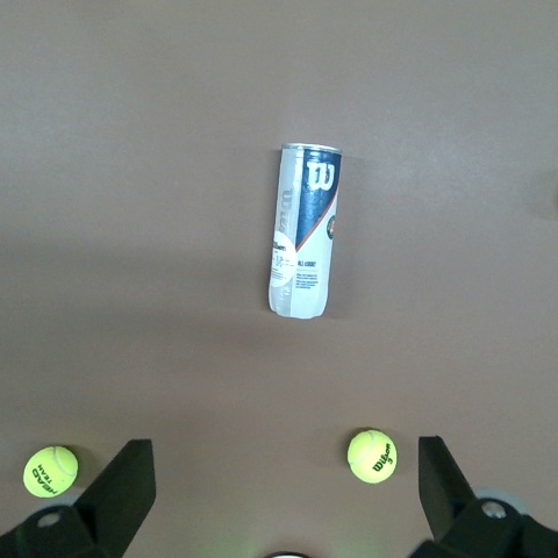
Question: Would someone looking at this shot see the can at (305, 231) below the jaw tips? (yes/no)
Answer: no

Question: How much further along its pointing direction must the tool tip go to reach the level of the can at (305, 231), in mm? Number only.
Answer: 382

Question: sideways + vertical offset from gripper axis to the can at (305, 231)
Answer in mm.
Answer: right by 1, then up by 74

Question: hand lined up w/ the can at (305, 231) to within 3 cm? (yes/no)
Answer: no

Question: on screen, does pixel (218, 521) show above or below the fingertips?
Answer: below

